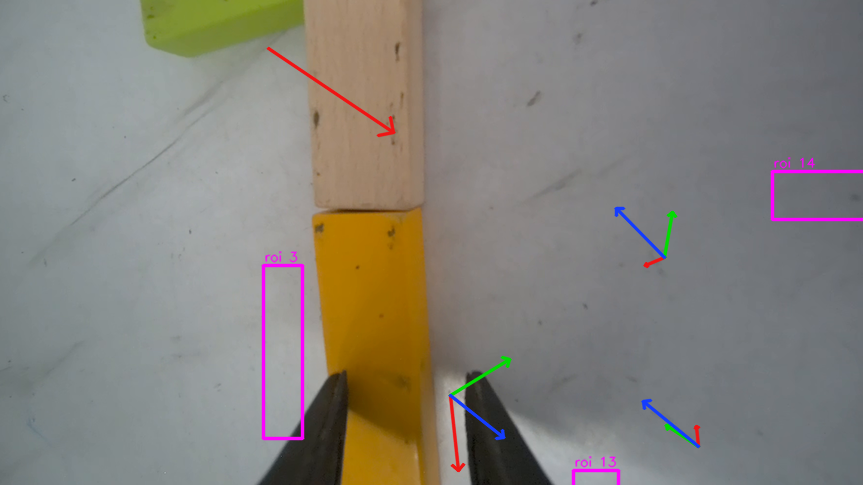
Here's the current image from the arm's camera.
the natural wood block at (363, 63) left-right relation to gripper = left
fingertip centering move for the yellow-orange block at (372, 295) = left: 1.0 centimetres and up: 3.0 centimetres
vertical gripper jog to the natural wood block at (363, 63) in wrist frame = up: 8.1 centimetres
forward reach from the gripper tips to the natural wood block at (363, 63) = 2.3 centimetres
